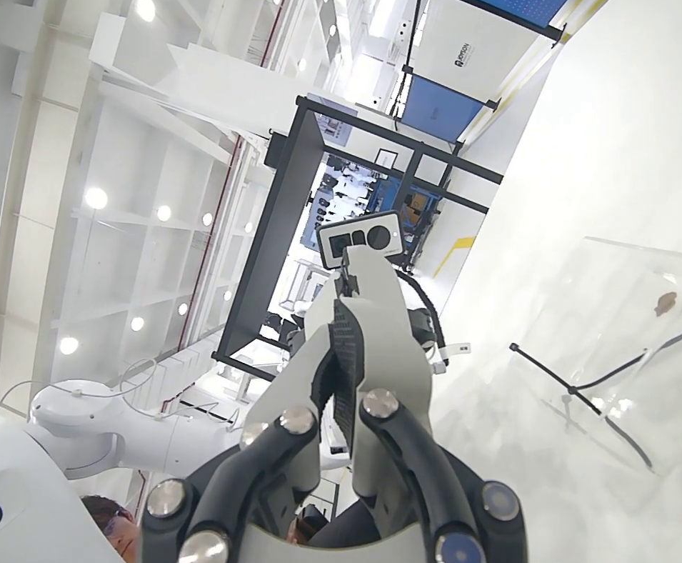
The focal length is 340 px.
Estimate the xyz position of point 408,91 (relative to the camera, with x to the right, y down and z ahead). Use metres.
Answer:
(0.565, -1.616, 2.969)

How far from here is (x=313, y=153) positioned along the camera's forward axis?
42.17 inches

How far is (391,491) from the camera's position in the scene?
0.256 feet

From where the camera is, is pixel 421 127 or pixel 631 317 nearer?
pixel 631 317

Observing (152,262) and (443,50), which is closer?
(443,50)

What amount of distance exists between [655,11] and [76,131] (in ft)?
8.945

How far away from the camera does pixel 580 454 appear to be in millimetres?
189

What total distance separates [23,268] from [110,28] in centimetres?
163.9

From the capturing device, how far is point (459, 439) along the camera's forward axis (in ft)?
1.110

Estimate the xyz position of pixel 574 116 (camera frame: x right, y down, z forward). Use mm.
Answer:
(267, -189, 385)

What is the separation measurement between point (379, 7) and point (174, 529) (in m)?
5.652

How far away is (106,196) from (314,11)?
124.15 inches

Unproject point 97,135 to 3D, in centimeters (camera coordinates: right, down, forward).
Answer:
(-176.5, -105.1, 251.0)

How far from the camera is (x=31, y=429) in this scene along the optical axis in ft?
1.435

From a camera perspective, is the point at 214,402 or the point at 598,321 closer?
the point at 598,321

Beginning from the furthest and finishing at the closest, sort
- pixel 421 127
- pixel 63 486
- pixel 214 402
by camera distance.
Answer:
pixel 214 402
pixel 421 127
pixel 63 486

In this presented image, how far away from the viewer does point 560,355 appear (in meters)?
0.248

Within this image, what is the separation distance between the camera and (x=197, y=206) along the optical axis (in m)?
3.983

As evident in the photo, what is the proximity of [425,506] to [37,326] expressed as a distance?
126.40 inches

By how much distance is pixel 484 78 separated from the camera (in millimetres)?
2557

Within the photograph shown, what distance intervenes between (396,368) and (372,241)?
0.185m

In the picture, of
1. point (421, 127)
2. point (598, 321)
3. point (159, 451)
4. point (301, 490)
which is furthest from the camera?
point (421, 127)

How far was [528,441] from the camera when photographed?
0.239 meters
